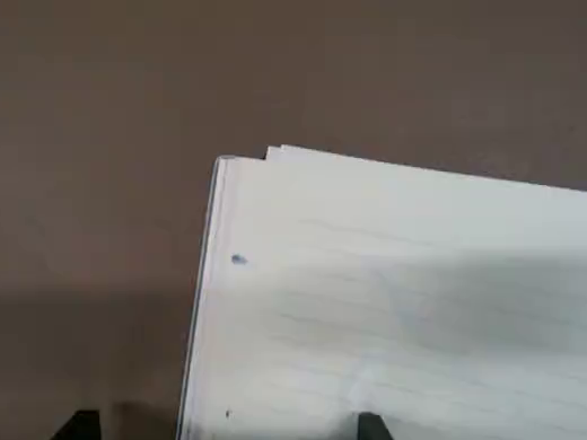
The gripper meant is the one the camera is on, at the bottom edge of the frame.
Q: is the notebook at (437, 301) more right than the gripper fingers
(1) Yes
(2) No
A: 1
